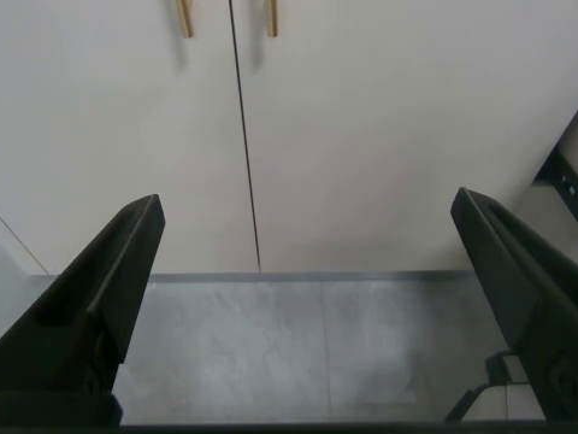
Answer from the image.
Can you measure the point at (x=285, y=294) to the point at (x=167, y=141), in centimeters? 48.8
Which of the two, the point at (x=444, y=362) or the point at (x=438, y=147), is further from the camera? point at (x=444, y=362)
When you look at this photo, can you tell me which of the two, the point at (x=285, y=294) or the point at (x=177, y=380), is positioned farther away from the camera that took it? point at (x=285, y=294)
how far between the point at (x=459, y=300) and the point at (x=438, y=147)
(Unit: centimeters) 46.2
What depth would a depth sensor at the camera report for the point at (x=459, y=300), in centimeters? 86.7
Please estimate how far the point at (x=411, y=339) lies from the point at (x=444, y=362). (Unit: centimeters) 7.5
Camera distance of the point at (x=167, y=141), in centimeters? 52.4
